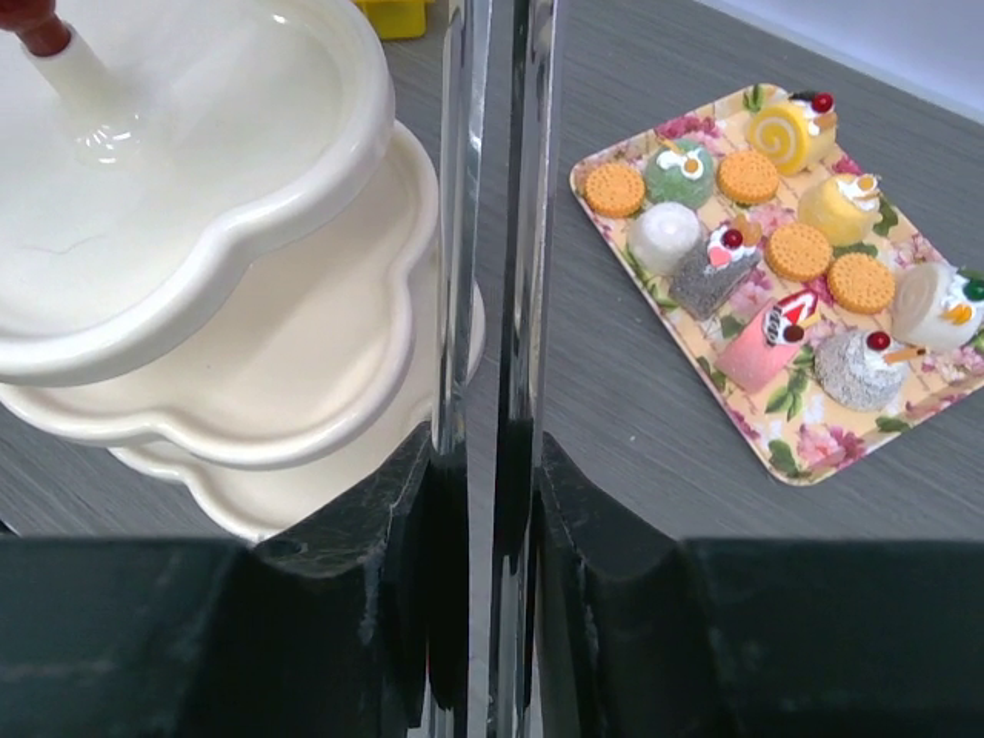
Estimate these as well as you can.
To drag a cursor across this photo from the pink pastry to the red knob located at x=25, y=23, which way would you move the mouse, left or right?

left

After rotating the image 360 degrees, is the red knob on the left or right of the pink pastry?

left

A robot ignoring depth compares the image sizes of the pink pastry and the red knob. Would it underestimate or overestimate the true size of the red knob relative to the pink pastry?

overestimate

Zoomed in at the bottom of this image and scrolling up, which of the red knob or the pink pastry comes into view first?

the pink pastry

Moving straight from the camera at a steady speed, which of the red knob or the pink pastry would be reached sooner?

the red knob

